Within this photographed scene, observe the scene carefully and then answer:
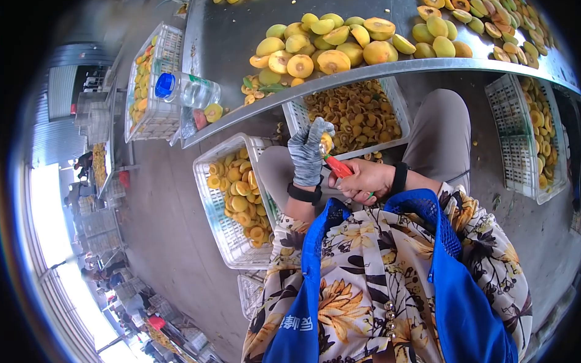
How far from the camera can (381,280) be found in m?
0.171

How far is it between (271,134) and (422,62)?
736 mm

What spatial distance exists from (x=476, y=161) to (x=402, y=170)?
67.9 cm

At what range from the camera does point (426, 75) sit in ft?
1.756

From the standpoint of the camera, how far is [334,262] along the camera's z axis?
26.1 cm

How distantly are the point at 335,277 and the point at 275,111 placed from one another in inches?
30.57

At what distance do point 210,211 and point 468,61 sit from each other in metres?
1.028

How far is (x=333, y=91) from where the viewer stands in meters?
0.691

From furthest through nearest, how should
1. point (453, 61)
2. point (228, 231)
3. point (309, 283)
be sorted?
point (228, 231), point (453, 61), point (309, 283)

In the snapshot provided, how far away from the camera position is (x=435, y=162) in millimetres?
305

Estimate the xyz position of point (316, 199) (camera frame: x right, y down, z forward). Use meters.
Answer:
(0.050, 0.035, 0.364)

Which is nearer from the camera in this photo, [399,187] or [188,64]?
[399,187]

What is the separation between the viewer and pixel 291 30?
36.4 centimetres

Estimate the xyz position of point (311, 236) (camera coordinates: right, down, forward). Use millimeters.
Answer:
(29, 77, 256)

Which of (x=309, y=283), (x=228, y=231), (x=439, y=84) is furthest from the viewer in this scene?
(x=228, y=231)

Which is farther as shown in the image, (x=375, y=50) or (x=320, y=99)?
(x=320, y=99)

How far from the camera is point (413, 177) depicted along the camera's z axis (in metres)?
0.263

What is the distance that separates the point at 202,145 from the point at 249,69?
0.747 m

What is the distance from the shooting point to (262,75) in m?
0.428

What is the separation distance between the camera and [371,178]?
27.9cm

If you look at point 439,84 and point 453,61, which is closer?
point 453,61

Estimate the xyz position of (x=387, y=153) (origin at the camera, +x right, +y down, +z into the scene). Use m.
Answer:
(0.387, -0.116, 0.682)

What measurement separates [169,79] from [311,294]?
516 millimetres
